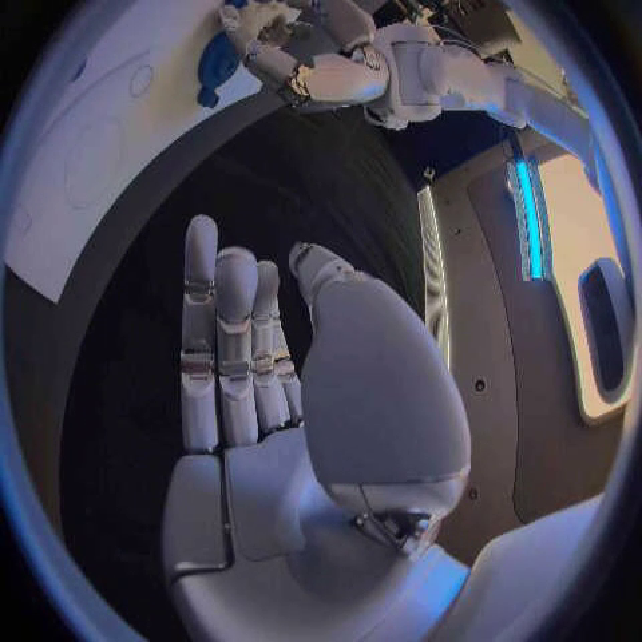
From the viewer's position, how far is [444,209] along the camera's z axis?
2.063 metres

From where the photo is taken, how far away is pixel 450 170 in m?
2.088

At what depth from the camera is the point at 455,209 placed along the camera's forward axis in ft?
6.242

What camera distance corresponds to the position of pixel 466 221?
1.723 m

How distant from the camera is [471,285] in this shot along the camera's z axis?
1518mm

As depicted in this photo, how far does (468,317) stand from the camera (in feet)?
4.811
